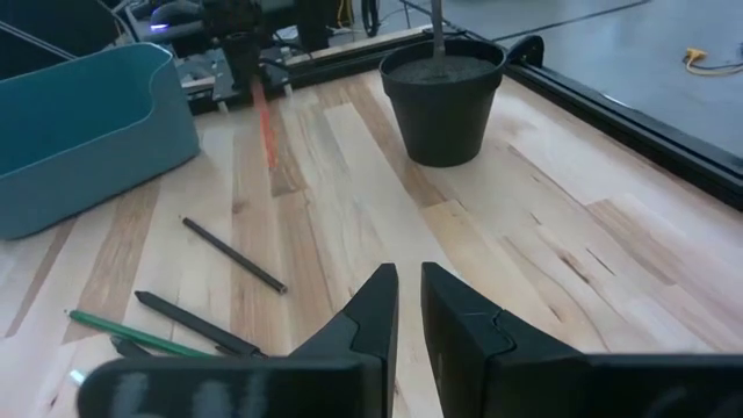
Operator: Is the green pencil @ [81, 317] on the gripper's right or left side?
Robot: That's left.
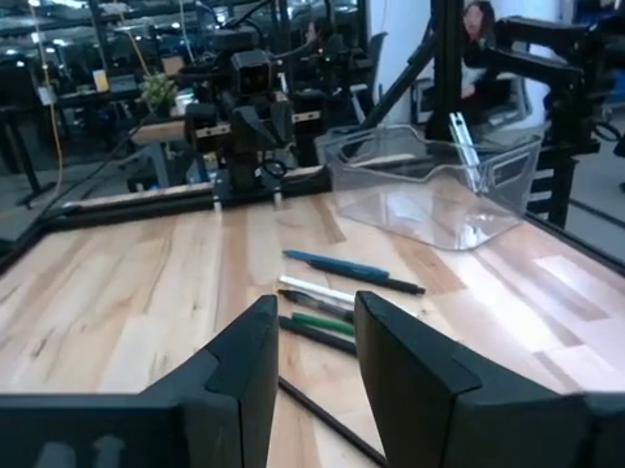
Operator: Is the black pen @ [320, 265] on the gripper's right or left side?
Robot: That's right.
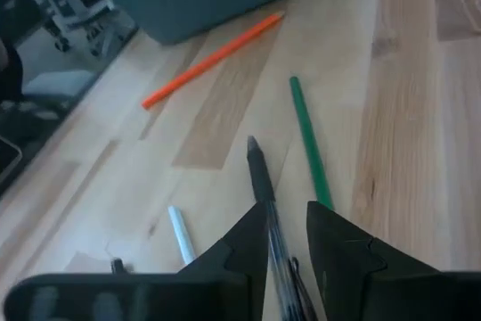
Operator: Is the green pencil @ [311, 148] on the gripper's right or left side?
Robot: That's right.
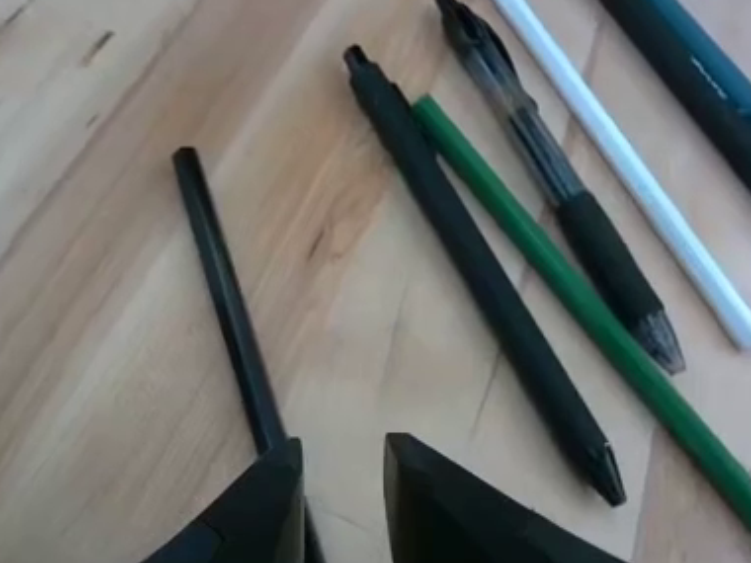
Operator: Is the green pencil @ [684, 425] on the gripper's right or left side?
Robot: That's right.
